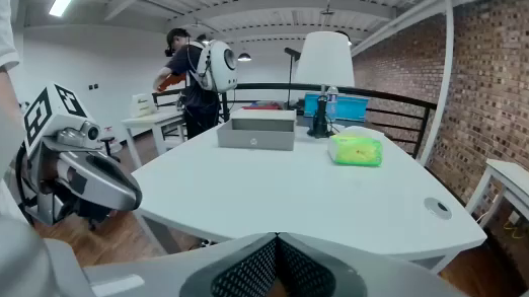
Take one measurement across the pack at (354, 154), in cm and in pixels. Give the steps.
Actual size ≈ 7.8 cm
Endpoints: (354, 166), (355, 135)
Size in pixels = √((355 − 354)² + (166 − 135)²) = 31 px
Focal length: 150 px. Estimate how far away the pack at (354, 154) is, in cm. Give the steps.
Distance = focal length × actual size ÷ size in pixels = 150 × 7.8 ÷ 31 = 37.7 cm
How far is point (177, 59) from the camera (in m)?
1.009
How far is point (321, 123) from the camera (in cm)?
58.2
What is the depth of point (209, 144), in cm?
50.4
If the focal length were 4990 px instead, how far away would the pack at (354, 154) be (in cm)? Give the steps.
Distance = focal length × actual size ÷ size in pixels = 4990 × 7.8 ÷ 31 = 1255.5 cm
